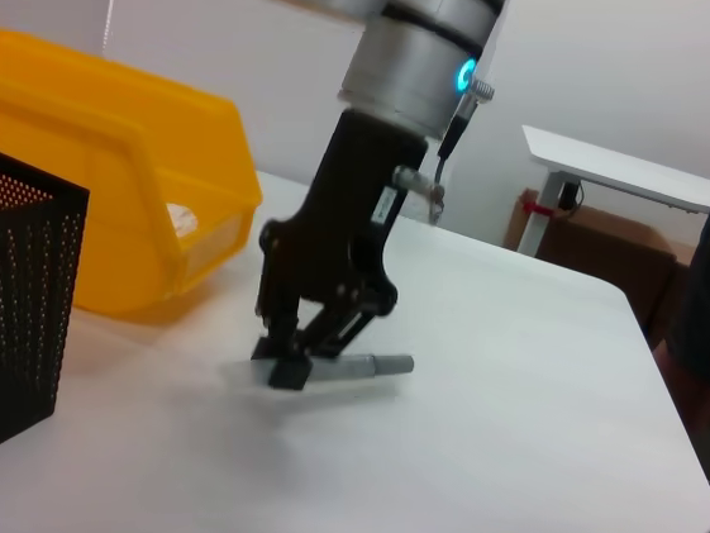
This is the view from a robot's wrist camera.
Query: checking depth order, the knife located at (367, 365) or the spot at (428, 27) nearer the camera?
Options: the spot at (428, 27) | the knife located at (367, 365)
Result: the spot at (428, 27)
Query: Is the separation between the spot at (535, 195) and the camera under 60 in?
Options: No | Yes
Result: No
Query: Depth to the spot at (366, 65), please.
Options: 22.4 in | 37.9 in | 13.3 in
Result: 13.3 in
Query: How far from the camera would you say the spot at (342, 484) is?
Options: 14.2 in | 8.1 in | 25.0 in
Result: 14.2 in
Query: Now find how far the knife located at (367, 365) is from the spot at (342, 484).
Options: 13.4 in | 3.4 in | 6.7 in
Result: 3.4 in
